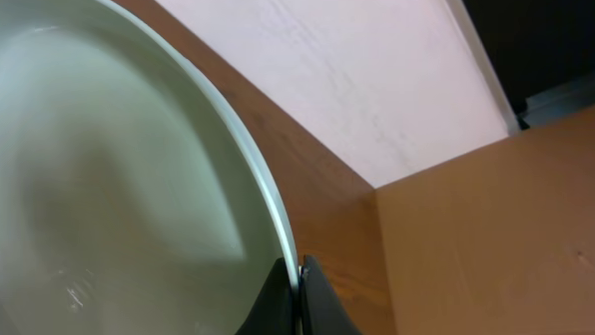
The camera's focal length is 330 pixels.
Measured from the camera, pixel <383, 273> is 788 mm away.
Measured from the camera, pixel <448, 281> sits behind pixel <333, 277> by 93 mm.
The z-distance from the camera to pixel <21, 207> is 128 mm.
Pixel <578, 157> is at a depth of 672 mm.
distance from pixel <499, 273> to pixel <448, 281> is roughly 99 mm
The vector from pixel <383, 273> to pixel <333, 277> has a length of 225 mm.
In camera coordinates, pixel <499, 273> has a depth of 660 mm.
